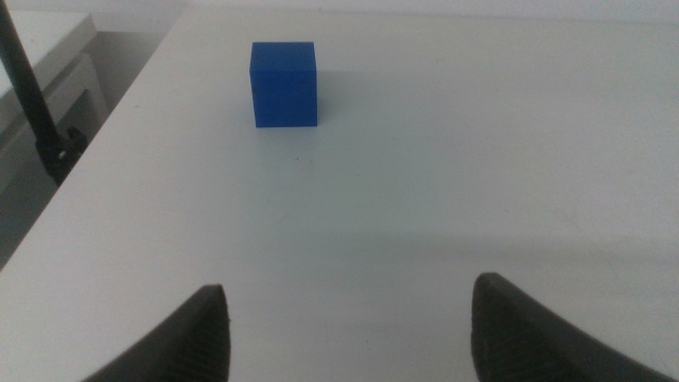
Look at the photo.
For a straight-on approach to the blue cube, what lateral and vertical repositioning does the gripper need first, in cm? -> 4.6 cm left; 1.0 cm up
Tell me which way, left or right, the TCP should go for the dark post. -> Left
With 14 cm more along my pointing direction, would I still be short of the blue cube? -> Yes
